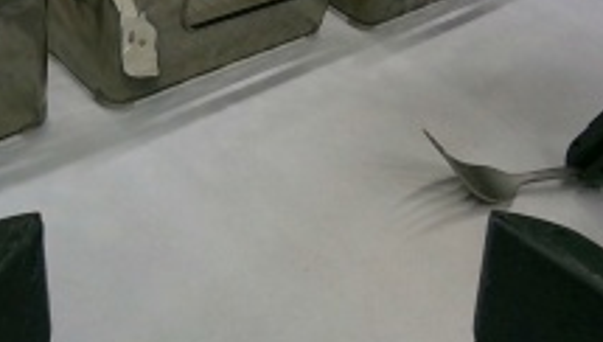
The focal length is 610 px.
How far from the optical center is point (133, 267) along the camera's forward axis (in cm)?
20.4

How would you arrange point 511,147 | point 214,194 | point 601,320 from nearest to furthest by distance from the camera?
point 601,320, point 214,194, point 511,147

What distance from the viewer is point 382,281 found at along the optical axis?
0.234m

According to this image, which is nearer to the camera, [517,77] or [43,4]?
[43,4]

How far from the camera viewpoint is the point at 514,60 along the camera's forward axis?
40.1 cm

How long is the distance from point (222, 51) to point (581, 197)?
186 millimetres

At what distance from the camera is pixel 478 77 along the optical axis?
1.223ft

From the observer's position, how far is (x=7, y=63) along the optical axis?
0.671 feet

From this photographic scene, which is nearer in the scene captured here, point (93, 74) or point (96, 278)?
point (96, 278)

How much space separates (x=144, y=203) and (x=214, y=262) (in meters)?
0.037

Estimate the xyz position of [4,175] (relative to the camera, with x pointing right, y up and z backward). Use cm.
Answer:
(-11.1, -0.1, -21.5)

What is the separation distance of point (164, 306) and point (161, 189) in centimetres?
5.5

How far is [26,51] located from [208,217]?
90 millimetres

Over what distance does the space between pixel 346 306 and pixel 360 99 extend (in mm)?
132

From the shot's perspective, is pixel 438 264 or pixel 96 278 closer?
pixel 96 278

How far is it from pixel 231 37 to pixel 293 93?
4.1cm

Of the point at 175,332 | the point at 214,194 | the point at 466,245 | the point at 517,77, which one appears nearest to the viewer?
the point at 175,332

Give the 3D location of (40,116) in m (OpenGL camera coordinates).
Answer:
(-0.105, 0.022, -0.234)

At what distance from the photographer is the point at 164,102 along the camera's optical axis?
273 millimetres

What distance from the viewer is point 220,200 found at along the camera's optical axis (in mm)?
239

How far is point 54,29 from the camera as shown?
0.259 metres

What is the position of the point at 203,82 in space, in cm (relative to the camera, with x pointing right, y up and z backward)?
(-4.8, 4.2, -29.2)

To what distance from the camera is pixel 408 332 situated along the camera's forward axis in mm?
220
